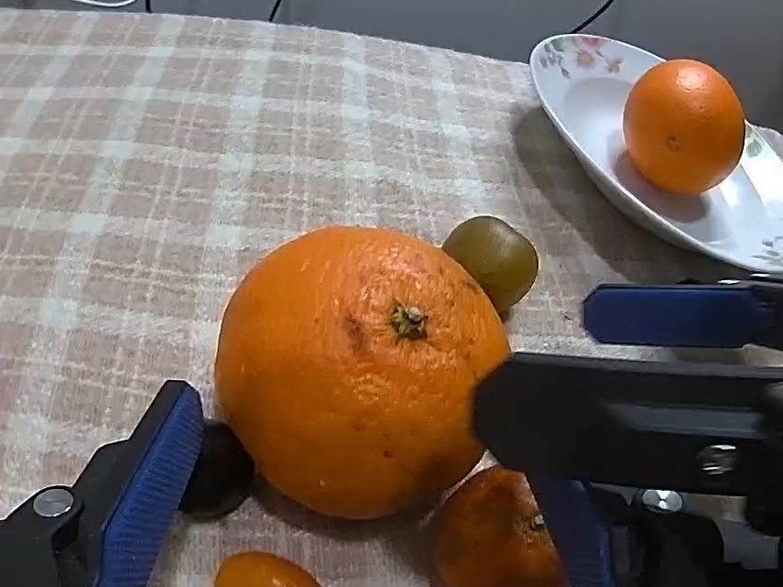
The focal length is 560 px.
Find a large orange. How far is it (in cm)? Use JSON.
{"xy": [356, 346], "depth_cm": 11.0}
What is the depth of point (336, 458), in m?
0.11
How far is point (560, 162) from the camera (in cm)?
25.9
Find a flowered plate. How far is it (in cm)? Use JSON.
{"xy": [753, 222], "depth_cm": 24.4}
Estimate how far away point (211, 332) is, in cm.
16.3
